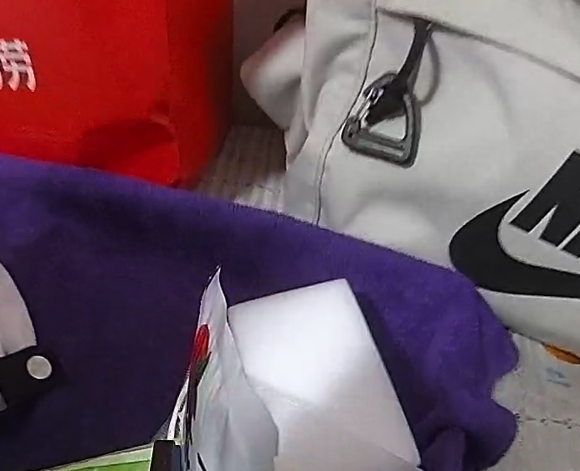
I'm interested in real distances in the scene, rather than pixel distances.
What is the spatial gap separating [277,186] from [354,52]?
10.4 cm

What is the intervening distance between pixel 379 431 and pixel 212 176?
19.0 centimetres

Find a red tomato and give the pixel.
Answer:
(216, 452)

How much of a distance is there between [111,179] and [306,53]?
11.1cm

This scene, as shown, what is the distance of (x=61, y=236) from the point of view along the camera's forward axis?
246 millimetres

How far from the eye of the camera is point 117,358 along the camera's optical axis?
0.204 m

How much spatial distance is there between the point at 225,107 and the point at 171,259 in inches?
4.65

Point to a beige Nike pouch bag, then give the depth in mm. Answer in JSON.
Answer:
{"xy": [559, 159], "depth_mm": 189}

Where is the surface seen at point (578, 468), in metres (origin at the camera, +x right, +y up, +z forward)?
(0.140, -0.098, 0.195)

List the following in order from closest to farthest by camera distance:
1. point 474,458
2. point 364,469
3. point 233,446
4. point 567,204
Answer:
point 233,446
point 364,469
point 474,458
point 567,204

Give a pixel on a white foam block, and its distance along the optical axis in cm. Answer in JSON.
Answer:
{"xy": [308, 343], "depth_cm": 18.3}

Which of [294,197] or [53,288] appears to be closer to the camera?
[53,288]

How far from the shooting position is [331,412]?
0.529 feet

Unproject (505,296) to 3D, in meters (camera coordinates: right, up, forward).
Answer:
(0.098, -0.024, 0.218)

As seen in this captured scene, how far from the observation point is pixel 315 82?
0.236m

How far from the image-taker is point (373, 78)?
21.6cm

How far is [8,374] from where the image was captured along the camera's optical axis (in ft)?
0.584

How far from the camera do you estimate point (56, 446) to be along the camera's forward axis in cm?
17.2

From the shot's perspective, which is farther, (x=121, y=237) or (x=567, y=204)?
(x=121, y=237)

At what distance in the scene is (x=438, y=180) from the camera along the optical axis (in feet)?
0.684
